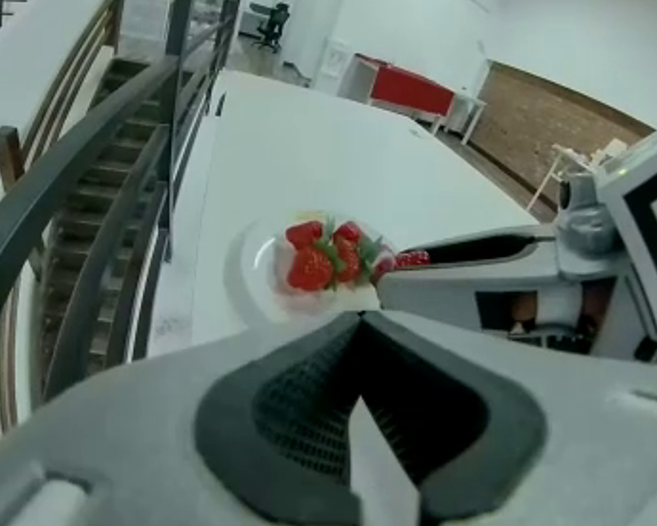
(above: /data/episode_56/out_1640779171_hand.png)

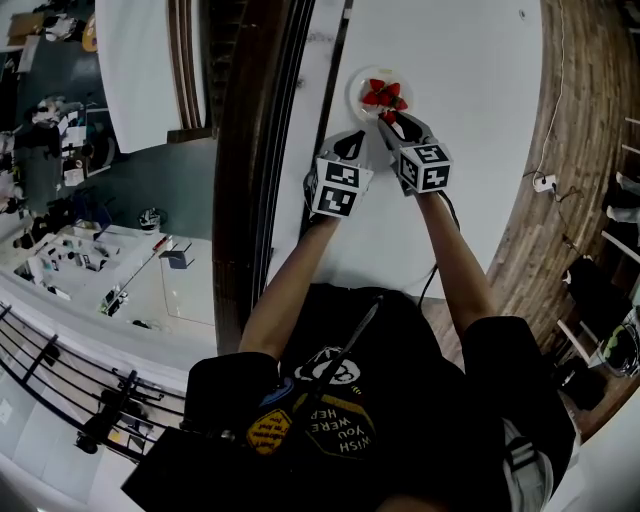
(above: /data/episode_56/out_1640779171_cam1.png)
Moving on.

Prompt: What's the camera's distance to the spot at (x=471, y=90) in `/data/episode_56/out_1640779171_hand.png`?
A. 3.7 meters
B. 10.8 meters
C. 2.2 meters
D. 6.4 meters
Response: A. 3.7 meters

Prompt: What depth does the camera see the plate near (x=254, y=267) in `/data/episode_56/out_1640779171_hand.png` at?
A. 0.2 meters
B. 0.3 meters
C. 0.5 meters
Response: A. 0.2 meters

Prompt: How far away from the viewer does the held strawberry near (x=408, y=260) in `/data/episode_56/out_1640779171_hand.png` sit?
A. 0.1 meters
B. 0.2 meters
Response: B. 0.2 meters

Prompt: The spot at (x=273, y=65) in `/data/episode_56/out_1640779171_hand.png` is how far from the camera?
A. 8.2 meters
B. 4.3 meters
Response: B. 4.3 meters

